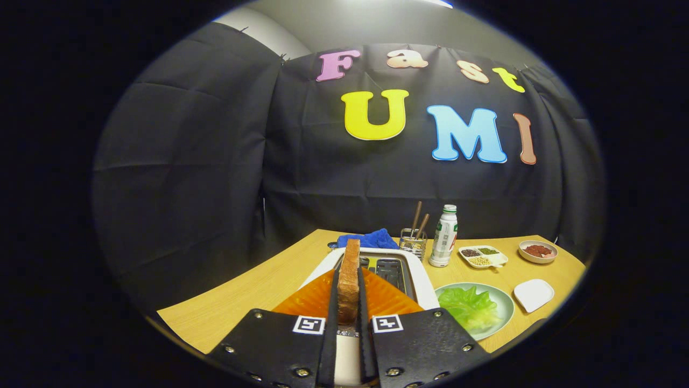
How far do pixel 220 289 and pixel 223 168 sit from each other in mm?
623

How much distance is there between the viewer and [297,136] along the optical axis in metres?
0.790

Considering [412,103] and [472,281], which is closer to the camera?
[472,281]

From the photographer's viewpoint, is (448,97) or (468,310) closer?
(468,310)

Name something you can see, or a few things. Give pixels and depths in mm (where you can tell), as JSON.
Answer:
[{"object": "toaster", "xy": [420, 277], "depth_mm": 145}, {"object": "bread slice", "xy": [349, 280]}, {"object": "green plate", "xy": [503, 313]}]

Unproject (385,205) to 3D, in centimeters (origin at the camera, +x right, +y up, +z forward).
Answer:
(14.4, -2.2, 70.5)

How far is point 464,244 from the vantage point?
0.550 metres

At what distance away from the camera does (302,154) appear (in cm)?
79.1

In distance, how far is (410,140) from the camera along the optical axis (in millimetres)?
648

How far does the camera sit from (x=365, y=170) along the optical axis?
2.346ft

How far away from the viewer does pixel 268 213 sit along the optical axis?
90.1cm

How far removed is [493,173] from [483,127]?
0.232m

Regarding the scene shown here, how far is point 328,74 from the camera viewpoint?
721 mm

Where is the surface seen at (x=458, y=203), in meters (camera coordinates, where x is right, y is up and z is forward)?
(0.437, -0.014, 0.610)

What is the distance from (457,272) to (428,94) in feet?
2.633

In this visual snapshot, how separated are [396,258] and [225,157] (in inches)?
33.36

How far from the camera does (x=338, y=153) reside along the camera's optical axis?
0.740 m

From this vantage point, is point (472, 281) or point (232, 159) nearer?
point (472, 281)
